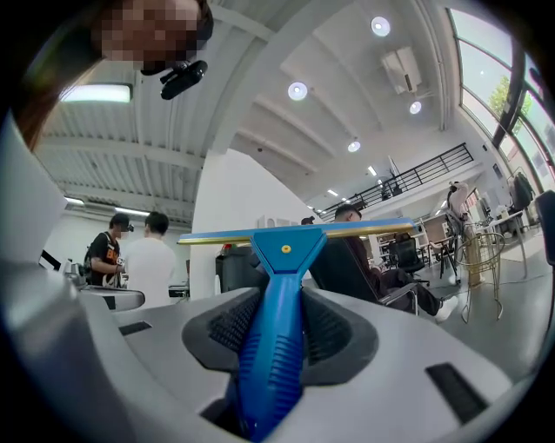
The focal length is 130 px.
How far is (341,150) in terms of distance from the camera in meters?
6.201

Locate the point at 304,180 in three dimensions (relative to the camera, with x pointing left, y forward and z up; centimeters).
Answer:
(-166.0, 774.1, 251.6)

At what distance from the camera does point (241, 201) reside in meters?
2.704

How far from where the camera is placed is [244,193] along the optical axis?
2821 mm

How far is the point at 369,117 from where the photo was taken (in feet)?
13.949

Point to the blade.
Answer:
(295, 231)

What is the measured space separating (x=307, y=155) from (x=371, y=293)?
7.300 m

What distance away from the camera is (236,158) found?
303.5 centimetres

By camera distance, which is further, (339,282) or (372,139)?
(372,139)

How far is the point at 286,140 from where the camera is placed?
222.43 inches

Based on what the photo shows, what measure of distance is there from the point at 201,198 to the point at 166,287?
0.967m

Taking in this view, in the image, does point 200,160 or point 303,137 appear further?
point 303,137

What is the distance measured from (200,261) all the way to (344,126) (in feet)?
23.397

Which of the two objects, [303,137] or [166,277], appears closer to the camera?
[166,277]

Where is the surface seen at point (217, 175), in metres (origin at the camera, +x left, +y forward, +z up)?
(0.787, 1.589, 0.596)

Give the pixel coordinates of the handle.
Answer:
[273, 346]

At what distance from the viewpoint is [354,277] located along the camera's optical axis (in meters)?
0.526

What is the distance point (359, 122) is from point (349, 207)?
648.9cm

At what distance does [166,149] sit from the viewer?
62.80 inches
